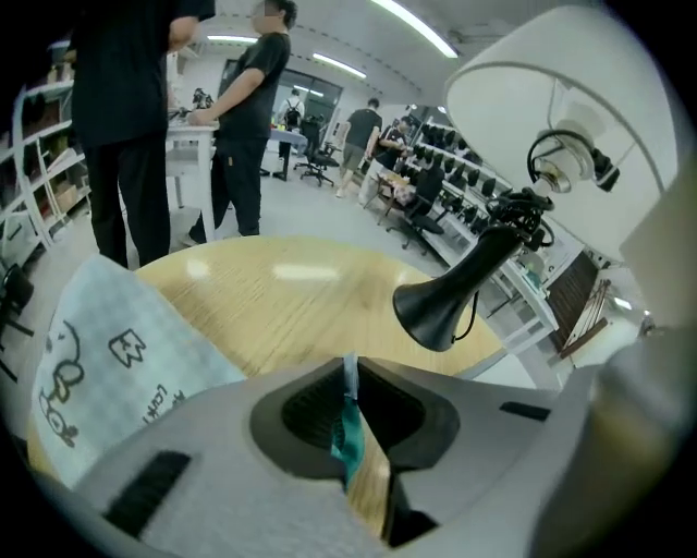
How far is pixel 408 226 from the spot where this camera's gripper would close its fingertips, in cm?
334.5

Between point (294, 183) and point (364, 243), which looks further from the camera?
point (294, 183)

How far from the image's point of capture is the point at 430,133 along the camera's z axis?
214.3 cm

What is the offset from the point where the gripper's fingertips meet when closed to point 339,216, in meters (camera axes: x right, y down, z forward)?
(-0.140, -0.919, 2.108)

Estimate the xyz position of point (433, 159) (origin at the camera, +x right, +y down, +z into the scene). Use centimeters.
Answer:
(142.2, -197.8, 221.5)

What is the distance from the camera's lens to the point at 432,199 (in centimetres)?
204.4

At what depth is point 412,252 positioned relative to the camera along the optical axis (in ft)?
7.66

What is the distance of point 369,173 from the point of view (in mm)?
2576

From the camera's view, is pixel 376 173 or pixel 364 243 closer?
pixel 364 243

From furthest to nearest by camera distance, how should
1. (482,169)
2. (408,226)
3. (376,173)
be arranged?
(408,226) > (376,173) > (482,169)

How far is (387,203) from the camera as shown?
2.48m

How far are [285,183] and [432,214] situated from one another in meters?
2.48

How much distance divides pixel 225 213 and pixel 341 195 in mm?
2029

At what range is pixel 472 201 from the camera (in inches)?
72.39

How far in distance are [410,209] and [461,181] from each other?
3.075 feet

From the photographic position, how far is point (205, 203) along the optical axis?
66.7cm

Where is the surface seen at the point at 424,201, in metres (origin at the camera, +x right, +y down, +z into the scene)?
(0.950, -0.970, 1.855)

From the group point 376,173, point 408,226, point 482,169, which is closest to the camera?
point 482,169

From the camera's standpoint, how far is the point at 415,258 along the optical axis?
7.319 feet

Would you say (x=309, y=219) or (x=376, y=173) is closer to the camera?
(x=309, y=219)

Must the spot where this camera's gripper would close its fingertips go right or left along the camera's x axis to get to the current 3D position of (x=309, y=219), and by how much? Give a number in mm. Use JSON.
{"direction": "left", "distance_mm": 470}

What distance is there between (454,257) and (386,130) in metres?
2.33

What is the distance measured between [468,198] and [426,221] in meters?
0.71

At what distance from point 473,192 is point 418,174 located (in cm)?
84.6

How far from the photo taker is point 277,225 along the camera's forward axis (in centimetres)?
156.3

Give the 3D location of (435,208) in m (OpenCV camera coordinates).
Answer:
(1.395, -1.122, 2.367)
